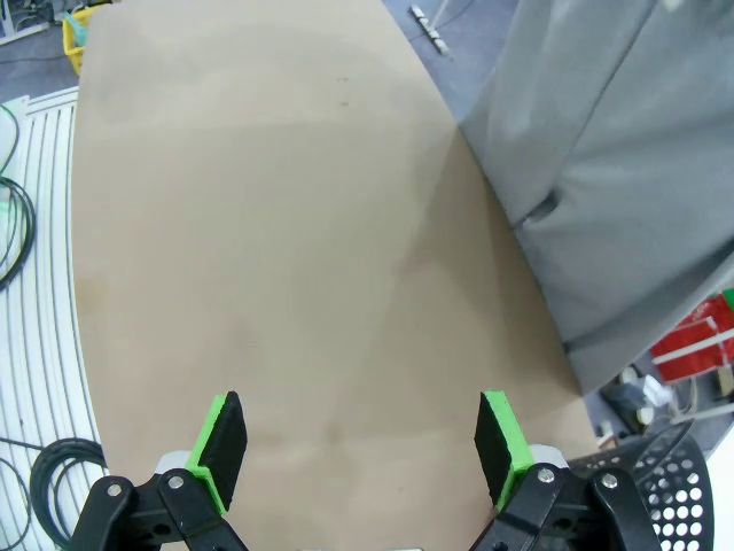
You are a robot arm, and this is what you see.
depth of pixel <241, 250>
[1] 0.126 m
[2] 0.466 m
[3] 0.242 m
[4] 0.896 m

[2]

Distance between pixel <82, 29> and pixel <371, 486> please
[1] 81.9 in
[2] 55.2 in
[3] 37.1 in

[1]

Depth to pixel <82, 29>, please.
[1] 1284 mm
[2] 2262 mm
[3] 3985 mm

[1]

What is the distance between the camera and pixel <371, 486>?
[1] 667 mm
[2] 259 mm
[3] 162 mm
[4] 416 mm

[4]

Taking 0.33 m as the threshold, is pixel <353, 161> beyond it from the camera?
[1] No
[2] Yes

[2]

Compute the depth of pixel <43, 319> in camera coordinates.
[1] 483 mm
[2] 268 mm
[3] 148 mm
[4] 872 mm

[1]

